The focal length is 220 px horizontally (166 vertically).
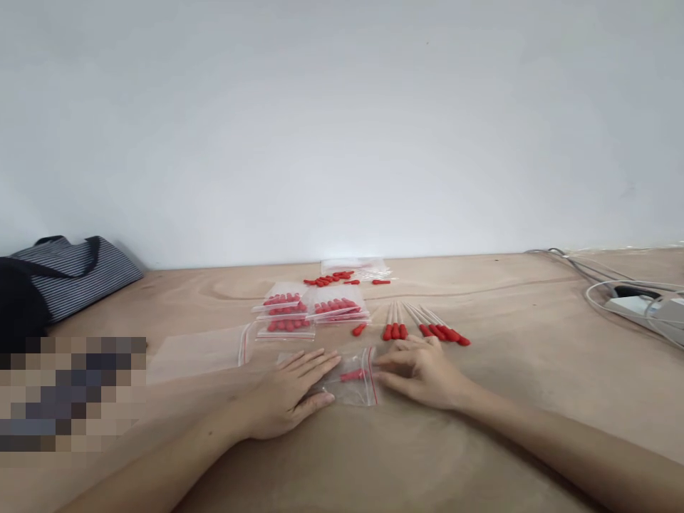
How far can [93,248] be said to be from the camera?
1.703ft

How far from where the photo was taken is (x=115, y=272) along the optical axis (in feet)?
1.816

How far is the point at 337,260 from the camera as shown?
0.662m

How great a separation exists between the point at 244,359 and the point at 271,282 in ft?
0.859

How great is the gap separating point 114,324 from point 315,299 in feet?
1.256

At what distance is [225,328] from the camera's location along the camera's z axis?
407 mm

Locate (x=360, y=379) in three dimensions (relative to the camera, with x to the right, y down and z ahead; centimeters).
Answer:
(2.3, 20.9, 28.6)

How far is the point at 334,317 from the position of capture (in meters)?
0.412

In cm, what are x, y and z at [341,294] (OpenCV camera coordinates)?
(-0.1, 10.8, 48.2)

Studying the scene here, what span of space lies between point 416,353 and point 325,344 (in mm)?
156

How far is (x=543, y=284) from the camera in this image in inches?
20.81

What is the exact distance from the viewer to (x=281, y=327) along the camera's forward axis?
39.9 centimetres

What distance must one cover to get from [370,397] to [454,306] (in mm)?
283

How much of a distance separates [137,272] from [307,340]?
0.573m

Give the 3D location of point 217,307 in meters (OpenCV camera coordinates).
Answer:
(-0.258, 0.141, 0.467)

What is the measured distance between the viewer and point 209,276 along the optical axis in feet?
2.082

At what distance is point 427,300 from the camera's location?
478 mm

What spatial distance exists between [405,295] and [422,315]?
81mm
